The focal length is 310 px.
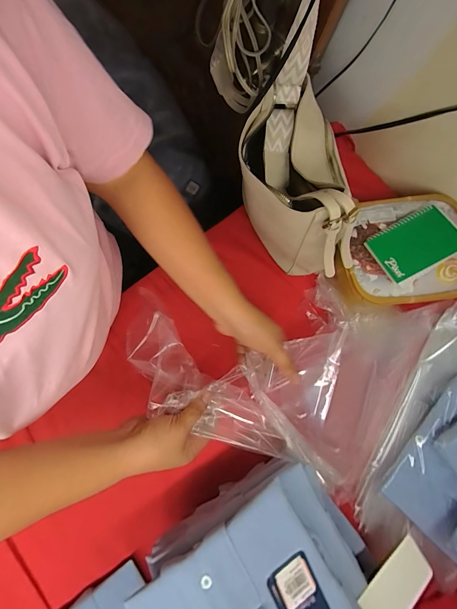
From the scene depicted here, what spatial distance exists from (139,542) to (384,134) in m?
0.755

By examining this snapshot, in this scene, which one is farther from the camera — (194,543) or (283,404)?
(283,404)

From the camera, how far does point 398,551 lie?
47.2cm

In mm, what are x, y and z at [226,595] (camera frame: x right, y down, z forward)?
(-9, 288, 378)

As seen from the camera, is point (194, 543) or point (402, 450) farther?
point (402, 450)

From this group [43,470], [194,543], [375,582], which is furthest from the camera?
[375,582]

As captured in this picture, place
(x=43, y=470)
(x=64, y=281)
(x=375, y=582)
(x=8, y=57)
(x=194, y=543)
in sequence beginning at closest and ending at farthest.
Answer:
(x=8, y=57)
(x=64, y=281)
(x=43, y=470)
(x=194, y=543)
(x=375, y=582)

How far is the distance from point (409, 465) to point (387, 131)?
511 millimetres

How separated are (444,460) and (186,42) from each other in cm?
88.9

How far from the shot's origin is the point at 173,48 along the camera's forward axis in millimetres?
625

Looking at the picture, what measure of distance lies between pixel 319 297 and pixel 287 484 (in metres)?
0.275

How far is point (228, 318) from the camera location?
0.426m

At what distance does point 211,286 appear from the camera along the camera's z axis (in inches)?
15.97

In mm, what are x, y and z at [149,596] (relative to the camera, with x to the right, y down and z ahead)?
(-89, 299, 382)

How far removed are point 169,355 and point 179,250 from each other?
190mm

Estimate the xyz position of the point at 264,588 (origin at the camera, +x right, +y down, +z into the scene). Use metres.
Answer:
(0.031, 0.284, 0.386)

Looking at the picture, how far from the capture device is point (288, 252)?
498 millimetres

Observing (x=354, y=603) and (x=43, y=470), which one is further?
(x=354, y=603)

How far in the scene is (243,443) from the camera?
469 millimetres

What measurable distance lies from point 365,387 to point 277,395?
0.137 meters

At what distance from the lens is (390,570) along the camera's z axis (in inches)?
18.07

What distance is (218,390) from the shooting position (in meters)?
0.477

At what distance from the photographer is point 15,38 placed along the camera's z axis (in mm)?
146
